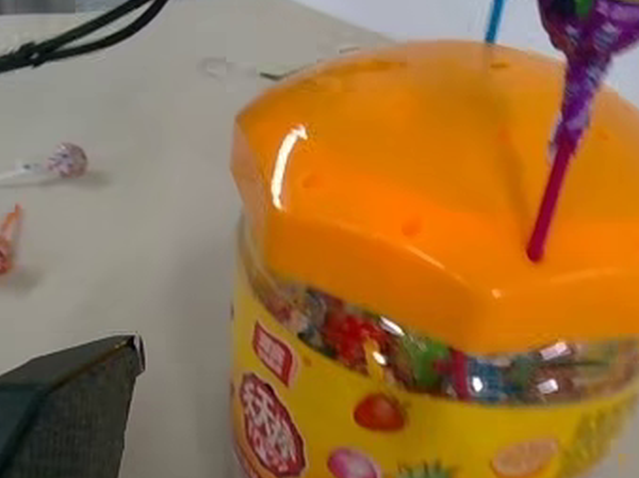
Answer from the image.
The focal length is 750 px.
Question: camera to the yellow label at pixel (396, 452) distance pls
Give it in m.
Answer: approximately 0.207 metres

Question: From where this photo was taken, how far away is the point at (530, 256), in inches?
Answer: approximately 6.7 inches

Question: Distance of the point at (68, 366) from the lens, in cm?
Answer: approximately 8.3 centimetres

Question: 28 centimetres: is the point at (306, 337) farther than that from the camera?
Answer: no

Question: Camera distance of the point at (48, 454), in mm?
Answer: approximately 71 millimetres

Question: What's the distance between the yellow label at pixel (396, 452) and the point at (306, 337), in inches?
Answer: approximately 1.7 inches

